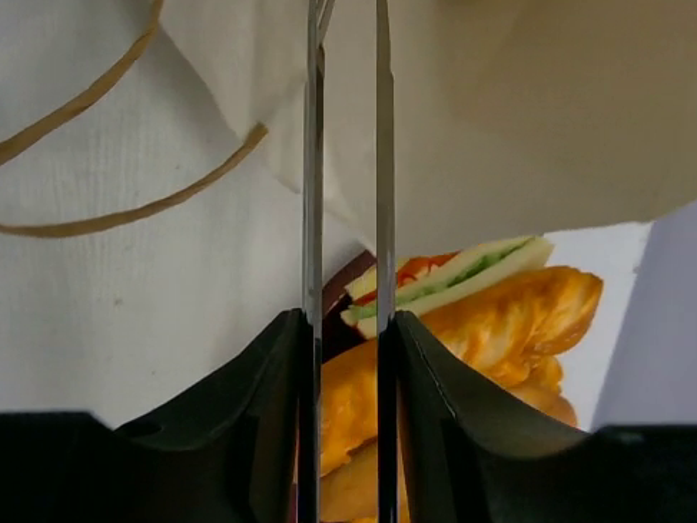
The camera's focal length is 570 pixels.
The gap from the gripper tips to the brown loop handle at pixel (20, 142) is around 173 millimeters.
